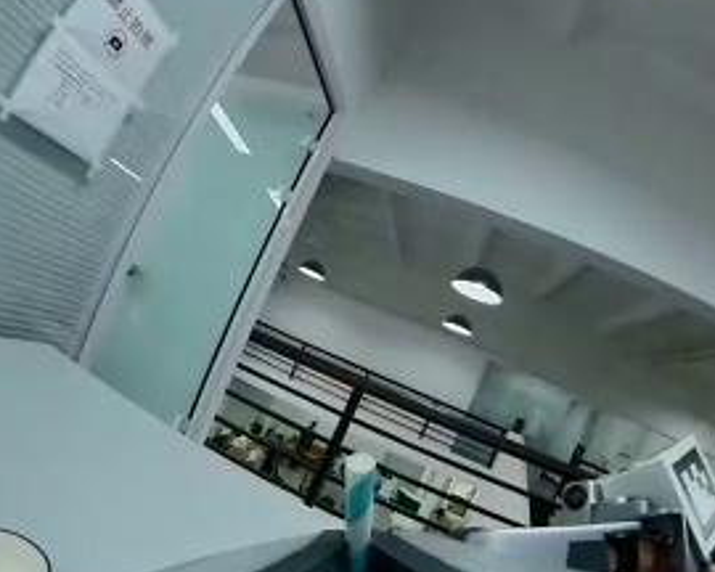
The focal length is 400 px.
In camera coordinates, the spot at (679,250) has a depth of 1.93 m.
The spot at (639,104) and the spot at (231,205) differ in depth, and the closer of them is the spot at (231,205).
Of the spot at (146,139) and the spot at (146,364), the more distant from the viewpoint is the spot at (146,364).
The camera is separated from the spot at (496,144) by 2.28 m.
In this image, the depth of the spot at (313,125) is roughly 2.21 m.
The vector from the spot at (496,144) to the spot at (679,250) has a length of 1.22 m.
